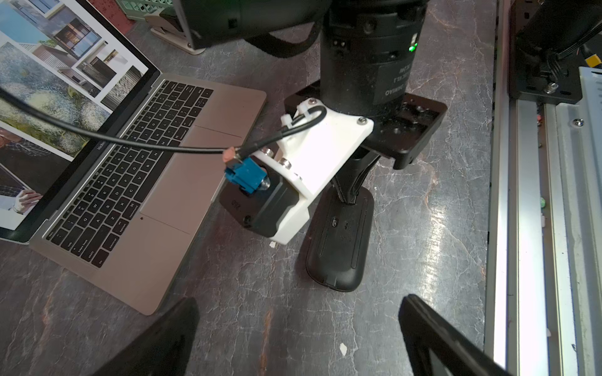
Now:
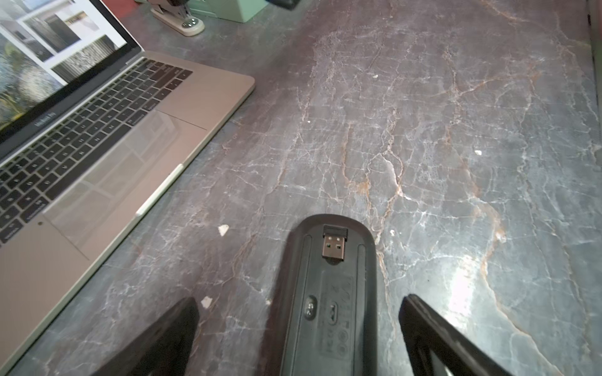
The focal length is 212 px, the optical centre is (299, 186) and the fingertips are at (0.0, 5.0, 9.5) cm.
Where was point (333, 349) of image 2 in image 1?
[345, 239]
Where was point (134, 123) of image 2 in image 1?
[181, 138]
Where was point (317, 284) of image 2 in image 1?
[338, 213]
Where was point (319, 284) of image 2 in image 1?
[340, 213]
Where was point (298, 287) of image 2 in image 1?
[327, 213]
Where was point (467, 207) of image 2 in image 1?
[417, 167]
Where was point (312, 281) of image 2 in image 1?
[336, 212]
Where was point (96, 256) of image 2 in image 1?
[193, 232]
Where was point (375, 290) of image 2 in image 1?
[370, 220]
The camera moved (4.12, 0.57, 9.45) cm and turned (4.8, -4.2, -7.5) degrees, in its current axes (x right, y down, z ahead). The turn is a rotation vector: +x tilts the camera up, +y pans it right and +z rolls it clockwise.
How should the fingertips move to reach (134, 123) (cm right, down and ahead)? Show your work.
Same point in image 1: (181, 138)
Lens distortion: small
Without the rotation = (181, 138) rotated by (-4.8, 4.2, 7.5) degrees = (208, 145)
Shift in x = 208 - 134 = 74 px
Pixels from centre = 208 - 299 = -91 px
Depth = (focal length * move right - pixels from centre * move ahead) / shift = (212 * 4.12 - (-91) * 9.45) / 74 = (873.44 - (-859.95)) / 74 = 1733.39 / 74 = 23.4 cm
Right of the camera: about -18.3 cm
Down from the camera: about -6.4 cm
Offset = (right, down, depth) - fingertips = (-18.3, -6.4, 23.4) - (0.0, 5.0, 9.5) = (-18.3, -11.4, 13.9) cm
Would closing now pinch that exact spot? no
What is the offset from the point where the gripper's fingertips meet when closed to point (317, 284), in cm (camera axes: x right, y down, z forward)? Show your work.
Same point in image 1: (338, 213)
Lens distortion: small, but non-square pixels can throw off triangulation
Depth: about 11.7 cm
Right of the camera: about 1.0 cm
Down from the camera: about 5.1 cm
Offset = (right, down, depth) - fingertips = (1.0, 5.1, 11.7) - (0.0, 5.0, 9.5) = (1.0, 0.1, 2.2) cm
Would closing now pinch that exact spot? no
